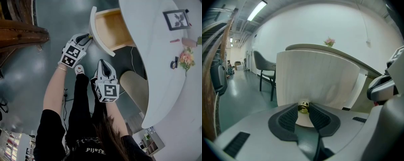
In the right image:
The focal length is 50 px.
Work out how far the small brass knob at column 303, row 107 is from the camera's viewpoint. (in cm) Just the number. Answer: 10.7
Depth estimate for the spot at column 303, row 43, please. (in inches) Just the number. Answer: 31.2
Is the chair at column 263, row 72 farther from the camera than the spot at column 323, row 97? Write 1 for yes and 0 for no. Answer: 1
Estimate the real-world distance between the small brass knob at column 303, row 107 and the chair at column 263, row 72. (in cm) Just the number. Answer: 107.4
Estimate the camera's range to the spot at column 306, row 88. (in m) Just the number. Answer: 0.110
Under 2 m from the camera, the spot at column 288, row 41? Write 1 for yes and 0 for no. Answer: 1
